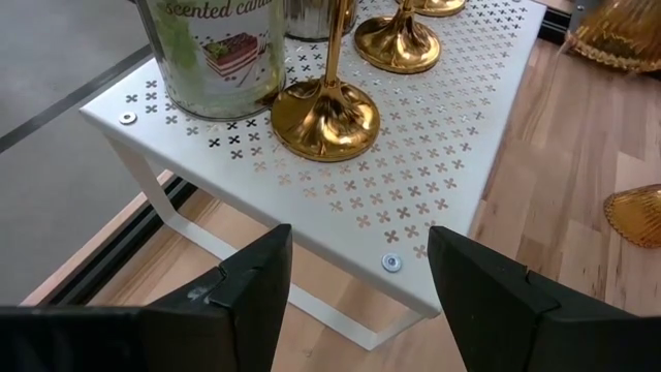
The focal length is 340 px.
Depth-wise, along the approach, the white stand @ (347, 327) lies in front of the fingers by 13.7 centimeters.
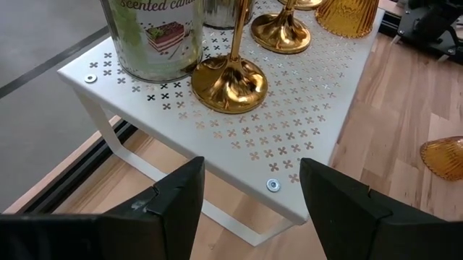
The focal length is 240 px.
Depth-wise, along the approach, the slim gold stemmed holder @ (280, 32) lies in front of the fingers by 16.6 centimeters.
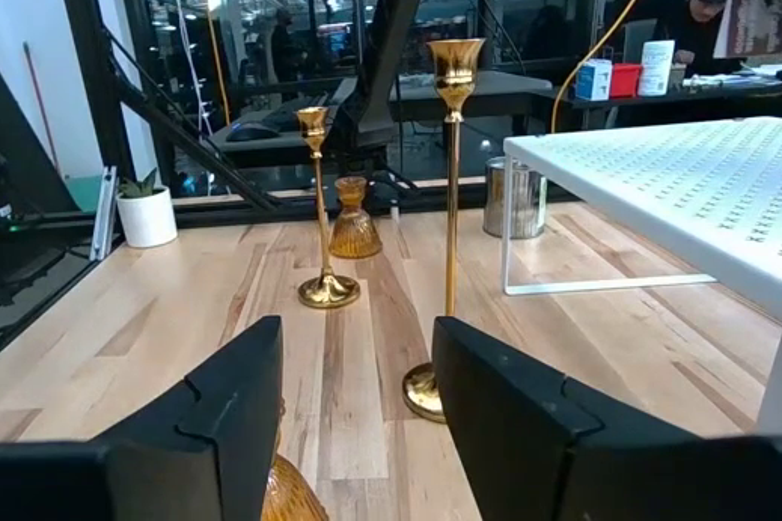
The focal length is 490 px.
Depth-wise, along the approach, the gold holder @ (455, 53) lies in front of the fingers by 19.8 centimeters.
